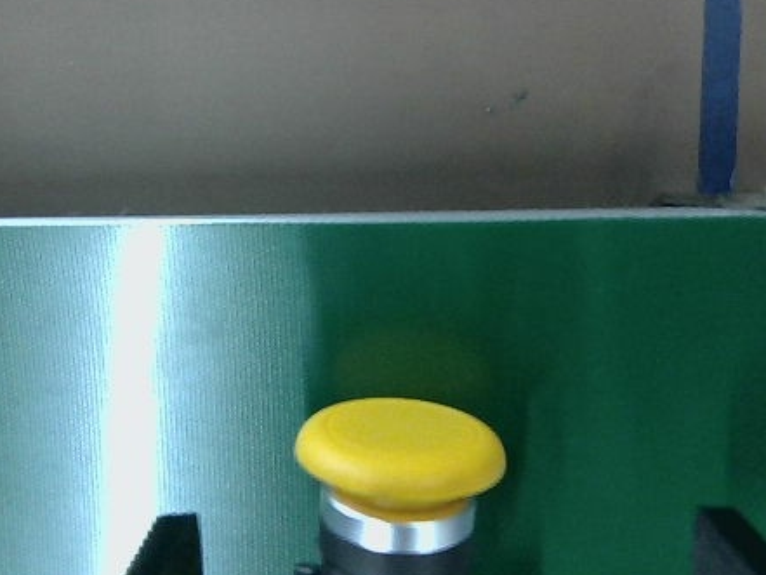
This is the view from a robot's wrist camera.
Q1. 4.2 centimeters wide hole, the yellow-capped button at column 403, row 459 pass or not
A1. Yes

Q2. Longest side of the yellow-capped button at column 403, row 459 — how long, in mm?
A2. Approx. 41 millimeters

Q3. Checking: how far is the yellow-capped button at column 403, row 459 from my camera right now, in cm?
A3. Approx. 15.1 centimeters

